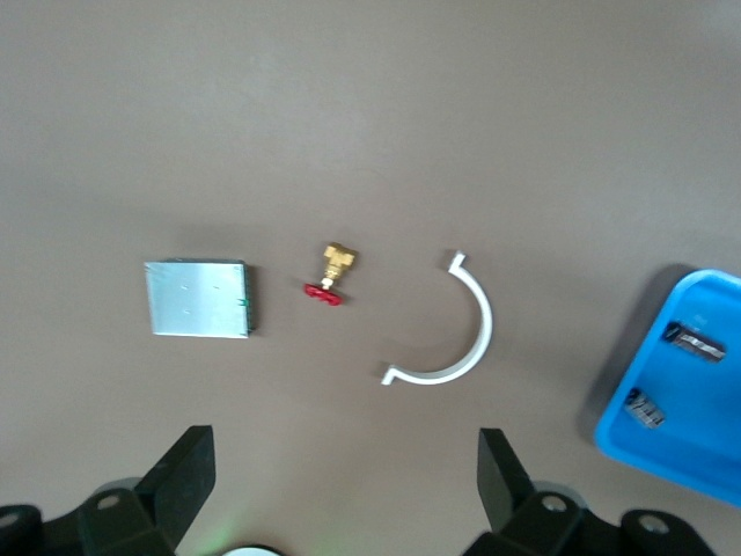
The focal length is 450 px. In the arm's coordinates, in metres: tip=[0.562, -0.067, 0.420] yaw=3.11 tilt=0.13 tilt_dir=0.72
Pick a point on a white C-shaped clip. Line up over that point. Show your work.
White C-shaped clip: pixel (435, 377)
Going straight down, the gripper lands at: (398, 272)
Offset right in the image ≈ 0.048 m
Offset up in the image ≈ -0.136 m
Image right, in the arm's axes = (cos(yaw), sin(yaw)) = (cos(3.11), sin(3.11)) = (-1.000, 0.032)
Image up, in the arm's axes = (-sin(yaw), cos(yaw)) = (-0.032, -1.000)
Move = offset right · image right + offset up · image up = 0.048 · (-1.000, 0.032) + (-0.136) · (-0.032, -1.000) = (-0.044, 0.138) m
Target = tip + move = (0.562, -0.067) + (-0.044, 0.138) = (0.518, 0.071) m
Length of the move = √((-0.044)² + 0.138²) = 0.145 m
Already lined up (within 0.02 m)? 0.145 ≥ 0.02, so no
